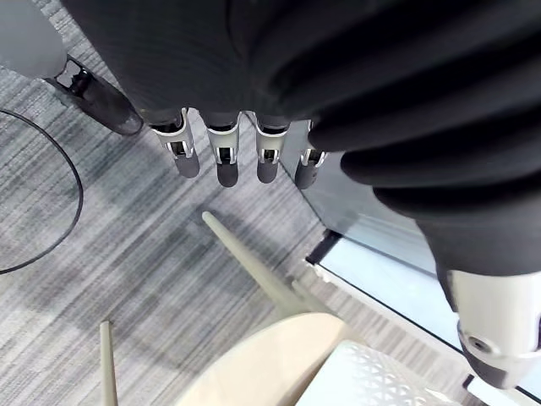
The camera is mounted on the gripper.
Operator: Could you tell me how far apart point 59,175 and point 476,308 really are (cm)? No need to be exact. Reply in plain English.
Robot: The Euclidean distance from point 59,175 to point 476,308 measures 65 cm.
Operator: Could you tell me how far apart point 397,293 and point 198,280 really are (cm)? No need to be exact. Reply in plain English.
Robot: The Euclidean distance from point 397,293 to point 198,280 measures 53 cm.
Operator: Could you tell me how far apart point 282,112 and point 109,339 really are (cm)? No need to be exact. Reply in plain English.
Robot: The Euclidean distance from point 282,112 to point 109,339 measures 70 cm.
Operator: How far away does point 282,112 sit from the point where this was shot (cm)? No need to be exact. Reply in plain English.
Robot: The range from the camera to point 282,112 is 7 cm.
